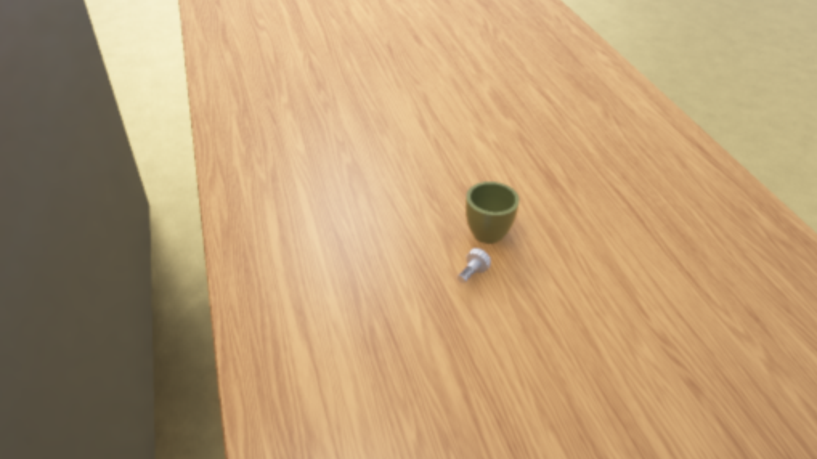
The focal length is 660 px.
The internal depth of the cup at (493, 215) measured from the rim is 5.0 cm.
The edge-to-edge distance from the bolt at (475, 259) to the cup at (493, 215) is 2.9 cm.
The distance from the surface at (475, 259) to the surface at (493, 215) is 5.4 cm.
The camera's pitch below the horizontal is 42°.
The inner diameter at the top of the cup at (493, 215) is 5.4 cm.
